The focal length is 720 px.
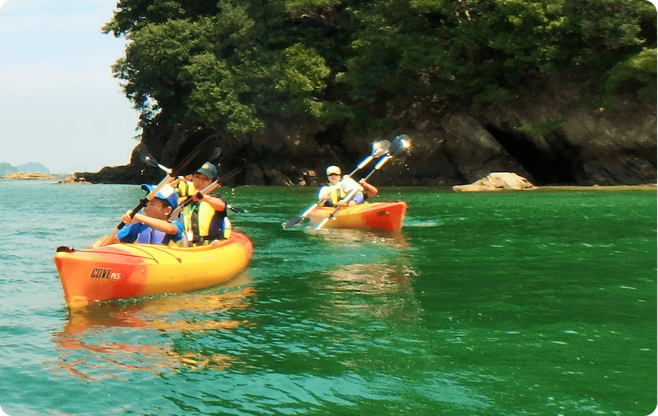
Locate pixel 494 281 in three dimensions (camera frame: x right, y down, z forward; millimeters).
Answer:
(1925, 860, 8359)

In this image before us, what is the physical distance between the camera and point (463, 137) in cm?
2902

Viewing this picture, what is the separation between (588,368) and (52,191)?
32770 millimetres

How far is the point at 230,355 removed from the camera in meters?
5.43

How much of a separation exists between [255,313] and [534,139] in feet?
74.5

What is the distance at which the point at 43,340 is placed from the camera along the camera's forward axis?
587 cm

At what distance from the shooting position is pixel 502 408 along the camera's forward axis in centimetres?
443

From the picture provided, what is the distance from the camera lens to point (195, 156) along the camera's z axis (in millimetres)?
7594

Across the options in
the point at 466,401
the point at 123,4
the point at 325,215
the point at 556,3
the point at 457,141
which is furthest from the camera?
the point at 123,4

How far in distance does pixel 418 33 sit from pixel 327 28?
614 cm

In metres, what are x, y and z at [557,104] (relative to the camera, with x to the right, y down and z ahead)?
(8.39, -3.80, 26.31)

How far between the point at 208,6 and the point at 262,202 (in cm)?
1979

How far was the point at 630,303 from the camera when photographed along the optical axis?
7.17m

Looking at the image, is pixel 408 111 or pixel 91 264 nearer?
pixel 91 264

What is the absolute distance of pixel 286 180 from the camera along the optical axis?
34.8 meters

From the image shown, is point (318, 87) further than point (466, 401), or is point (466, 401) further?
point (318, 87)

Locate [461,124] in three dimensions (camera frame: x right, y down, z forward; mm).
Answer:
(5358, -3376, 29062)

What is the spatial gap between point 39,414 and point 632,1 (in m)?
20.6

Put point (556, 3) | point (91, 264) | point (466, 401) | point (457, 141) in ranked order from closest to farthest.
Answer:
point (466, 401) → point (91, 264) → point (556, 3) → point (457, 141)

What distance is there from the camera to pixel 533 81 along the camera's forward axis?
27156 mm

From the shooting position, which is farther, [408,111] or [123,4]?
[123,4]

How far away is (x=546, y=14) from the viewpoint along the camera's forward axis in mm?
24312

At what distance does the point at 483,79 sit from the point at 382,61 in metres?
4.36
